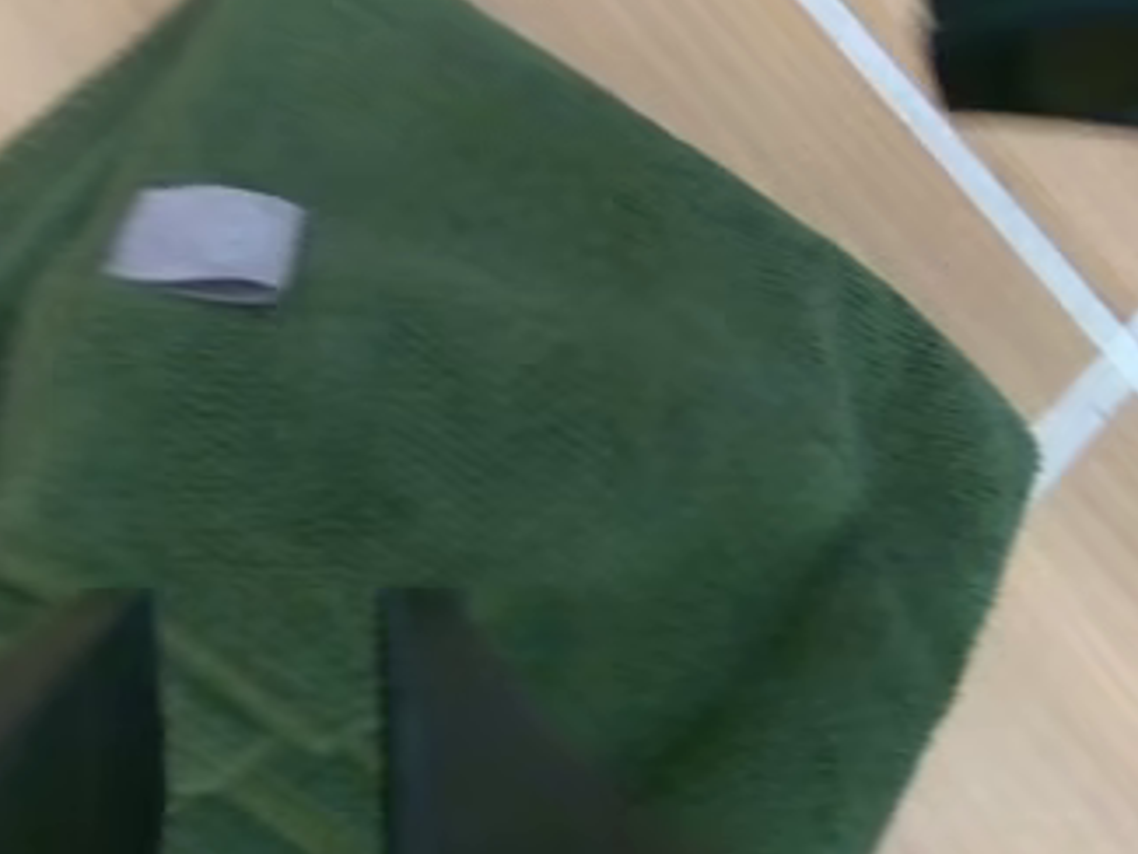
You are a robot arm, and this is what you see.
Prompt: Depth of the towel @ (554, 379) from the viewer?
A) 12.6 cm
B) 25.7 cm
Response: B) 25.7 cm

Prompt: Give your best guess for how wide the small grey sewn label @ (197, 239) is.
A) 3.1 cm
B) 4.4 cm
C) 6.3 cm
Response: A) 3.1 cm

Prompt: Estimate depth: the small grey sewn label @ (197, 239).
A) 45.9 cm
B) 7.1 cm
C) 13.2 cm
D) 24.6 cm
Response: D) 24.6 cm

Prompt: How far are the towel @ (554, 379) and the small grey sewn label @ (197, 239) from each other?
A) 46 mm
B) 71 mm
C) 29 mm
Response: B) 71 mm

